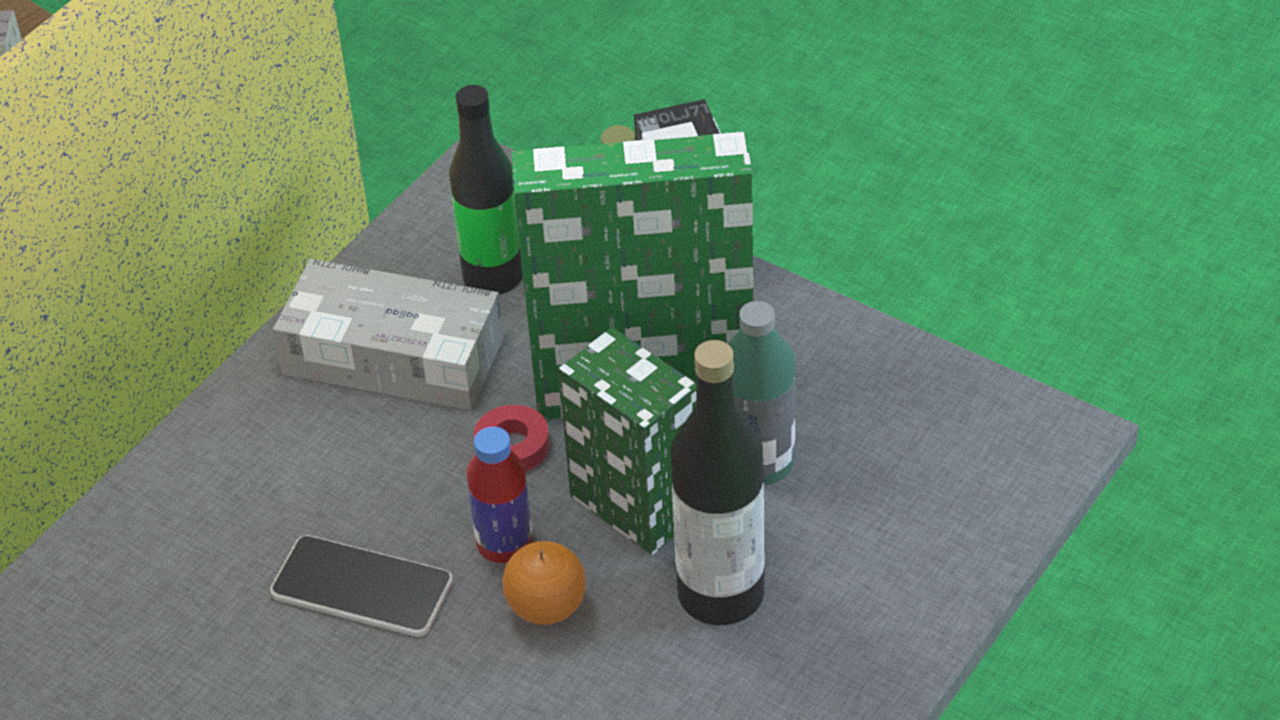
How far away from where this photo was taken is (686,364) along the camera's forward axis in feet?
7.681

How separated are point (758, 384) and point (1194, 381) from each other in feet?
4.005

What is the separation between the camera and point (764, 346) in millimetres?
2208

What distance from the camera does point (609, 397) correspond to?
7.109 feet

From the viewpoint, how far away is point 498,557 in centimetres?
226.2

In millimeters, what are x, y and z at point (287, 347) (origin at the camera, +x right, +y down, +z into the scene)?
(-330, -12, 2402)

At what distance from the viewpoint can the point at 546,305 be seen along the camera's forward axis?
2.271 m

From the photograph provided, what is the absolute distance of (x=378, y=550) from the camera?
228.3cm

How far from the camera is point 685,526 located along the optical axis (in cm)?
213.1

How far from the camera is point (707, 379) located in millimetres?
2018

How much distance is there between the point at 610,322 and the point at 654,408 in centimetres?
16.1

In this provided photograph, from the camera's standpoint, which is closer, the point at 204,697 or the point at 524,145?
the point at 204,697

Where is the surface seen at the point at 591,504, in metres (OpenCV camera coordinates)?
(-0.043, 0.129, 2.295)

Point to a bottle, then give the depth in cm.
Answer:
[718,499], 208.8 cm

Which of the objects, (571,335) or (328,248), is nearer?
(571,335)

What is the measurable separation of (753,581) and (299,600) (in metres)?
0.398

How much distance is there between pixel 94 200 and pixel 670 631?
0.724 meters

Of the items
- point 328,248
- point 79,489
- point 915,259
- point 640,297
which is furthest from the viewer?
point 915,259
